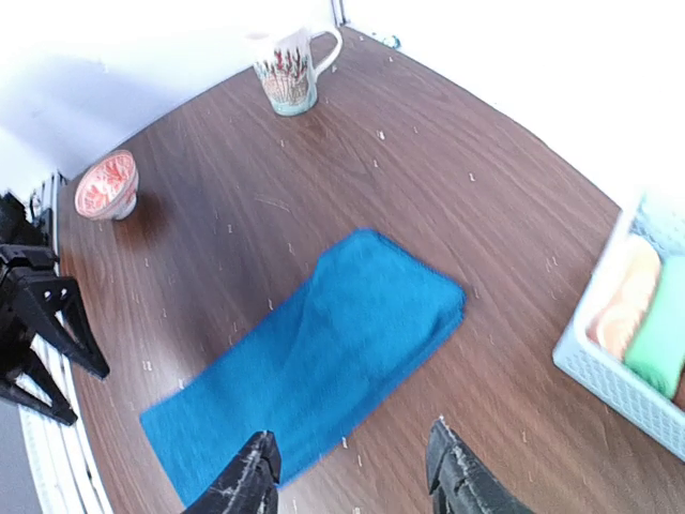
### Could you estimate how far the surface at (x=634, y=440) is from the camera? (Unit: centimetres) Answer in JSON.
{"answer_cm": 24.1}

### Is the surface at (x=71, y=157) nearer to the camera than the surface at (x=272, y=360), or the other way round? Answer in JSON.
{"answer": "surface at (x=272, y=360)"}

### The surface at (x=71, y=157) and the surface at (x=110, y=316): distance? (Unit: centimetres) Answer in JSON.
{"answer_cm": 45.8}

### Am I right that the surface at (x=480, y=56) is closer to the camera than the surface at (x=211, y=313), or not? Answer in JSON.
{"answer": false}

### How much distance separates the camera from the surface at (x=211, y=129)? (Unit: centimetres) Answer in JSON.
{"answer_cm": 54.5}

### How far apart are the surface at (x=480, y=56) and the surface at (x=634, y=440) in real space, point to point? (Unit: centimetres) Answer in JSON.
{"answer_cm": 54.8}

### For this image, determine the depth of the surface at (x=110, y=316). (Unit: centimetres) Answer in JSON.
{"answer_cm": 39.0}

